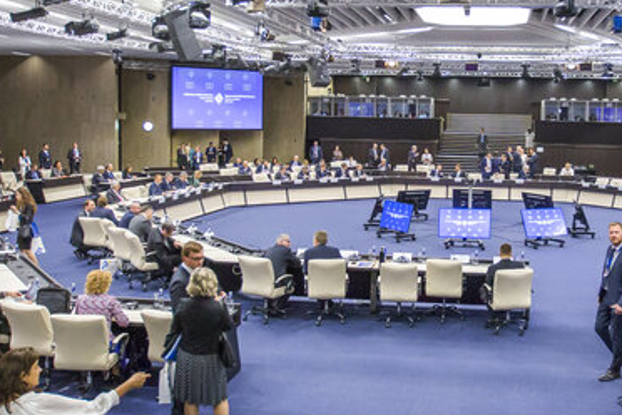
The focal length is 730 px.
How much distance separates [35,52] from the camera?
87.5 ft

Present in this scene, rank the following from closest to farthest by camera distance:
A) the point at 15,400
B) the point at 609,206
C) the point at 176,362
the point at 15,400 → the point at 176,362 → the point at 609,206

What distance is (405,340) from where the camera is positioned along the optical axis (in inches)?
333

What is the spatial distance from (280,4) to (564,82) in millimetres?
23334

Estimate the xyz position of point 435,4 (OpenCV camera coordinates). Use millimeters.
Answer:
(2698, -4370, 15473)

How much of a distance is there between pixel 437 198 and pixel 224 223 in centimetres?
874

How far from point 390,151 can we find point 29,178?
16069 millimetres

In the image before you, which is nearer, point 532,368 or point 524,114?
point 532,368

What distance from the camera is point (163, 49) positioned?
1784cm

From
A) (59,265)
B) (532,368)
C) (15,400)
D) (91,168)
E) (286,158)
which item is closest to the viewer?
(15,400)

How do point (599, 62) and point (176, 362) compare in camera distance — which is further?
point (599, 62)

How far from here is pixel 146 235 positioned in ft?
37.5

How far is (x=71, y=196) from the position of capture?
23.3 m

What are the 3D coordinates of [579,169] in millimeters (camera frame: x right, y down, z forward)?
(10118, -1416, 26644)

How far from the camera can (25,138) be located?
27485 millimetres

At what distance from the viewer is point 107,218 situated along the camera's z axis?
1271 cm

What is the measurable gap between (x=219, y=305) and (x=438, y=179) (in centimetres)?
1962

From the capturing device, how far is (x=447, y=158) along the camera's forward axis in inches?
1272

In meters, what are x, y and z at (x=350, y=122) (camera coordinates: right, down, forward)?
(1.83, -3.82, 32.87)

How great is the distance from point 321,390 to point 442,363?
1.47 m

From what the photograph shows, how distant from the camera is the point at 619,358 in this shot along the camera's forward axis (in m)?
7.07

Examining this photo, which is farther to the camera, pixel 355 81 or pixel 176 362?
pixel 355 81

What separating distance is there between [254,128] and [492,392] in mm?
22867
